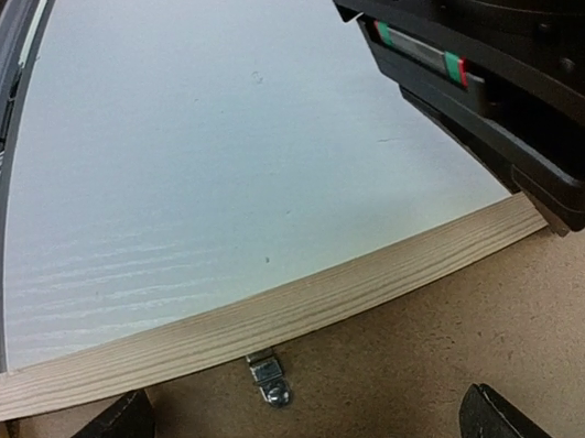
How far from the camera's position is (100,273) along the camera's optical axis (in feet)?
0.39

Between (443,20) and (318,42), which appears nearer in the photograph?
(443,20)

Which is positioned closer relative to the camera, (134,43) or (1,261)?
(1,261)

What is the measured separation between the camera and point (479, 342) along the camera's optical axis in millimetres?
116

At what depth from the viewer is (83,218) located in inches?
4.95

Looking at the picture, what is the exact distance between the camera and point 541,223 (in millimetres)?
129

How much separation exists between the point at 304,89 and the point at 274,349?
10.0 centimetres

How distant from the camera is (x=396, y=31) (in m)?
0.07

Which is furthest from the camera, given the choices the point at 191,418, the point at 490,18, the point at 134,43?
the point at 134,43

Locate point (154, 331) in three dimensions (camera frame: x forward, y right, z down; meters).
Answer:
(0.112, -0.044, 0.036)

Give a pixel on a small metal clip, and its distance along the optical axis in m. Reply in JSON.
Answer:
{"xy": [269, 379], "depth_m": 0.110}

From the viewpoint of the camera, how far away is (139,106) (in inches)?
5.59

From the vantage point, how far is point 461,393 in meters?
0.11

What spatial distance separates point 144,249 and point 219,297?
1.23 inches

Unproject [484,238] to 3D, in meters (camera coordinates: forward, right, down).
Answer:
(0.126, 0.070, 0.007)

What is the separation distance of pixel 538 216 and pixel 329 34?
12.1cm

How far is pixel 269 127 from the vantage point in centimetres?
14.1
